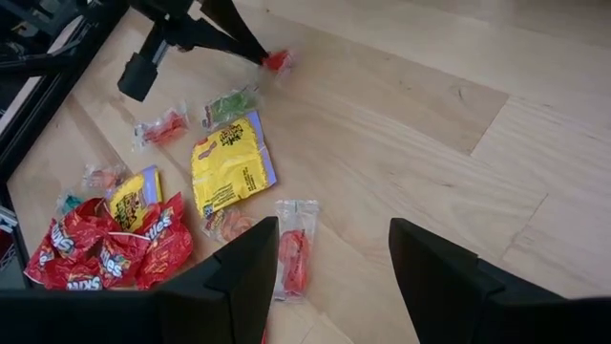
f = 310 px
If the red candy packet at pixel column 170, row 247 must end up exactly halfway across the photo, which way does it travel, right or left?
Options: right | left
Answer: right
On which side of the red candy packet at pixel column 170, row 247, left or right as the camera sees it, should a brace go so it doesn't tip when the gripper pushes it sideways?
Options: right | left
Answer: left
